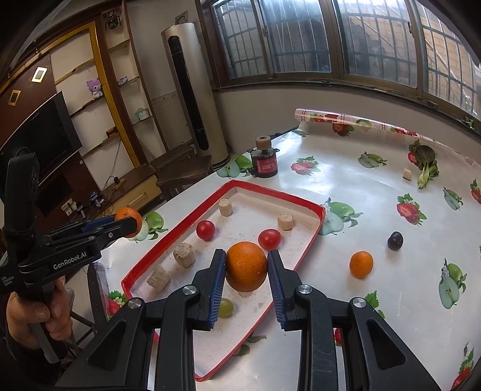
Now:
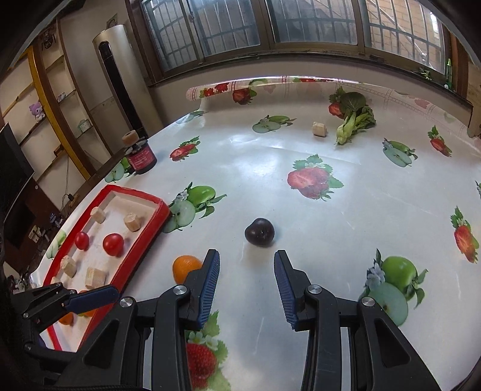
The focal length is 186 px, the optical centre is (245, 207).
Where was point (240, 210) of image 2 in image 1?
[375, 225]
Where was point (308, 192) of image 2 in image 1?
[409, 219]
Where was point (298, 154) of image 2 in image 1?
[396, 191]
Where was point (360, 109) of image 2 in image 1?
[431, 161]
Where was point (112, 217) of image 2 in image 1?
[244, 212]
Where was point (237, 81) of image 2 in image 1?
[345, 116]
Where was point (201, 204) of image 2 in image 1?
[345, 216]
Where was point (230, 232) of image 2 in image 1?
[373, 239]
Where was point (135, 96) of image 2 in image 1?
[200, 97]
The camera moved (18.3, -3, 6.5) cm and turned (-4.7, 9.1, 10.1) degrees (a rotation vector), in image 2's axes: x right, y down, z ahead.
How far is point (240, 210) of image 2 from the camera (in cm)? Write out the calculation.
In image 1: (375, 225)
Lens distortion: too large to triangulate
Estimated depth ≈ 22.3 cm
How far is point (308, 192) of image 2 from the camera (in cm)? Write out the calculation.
In image 1: (409, 219)
Lens distortion: too large to triangulate
Estimated depth ≈ 22.0 cm
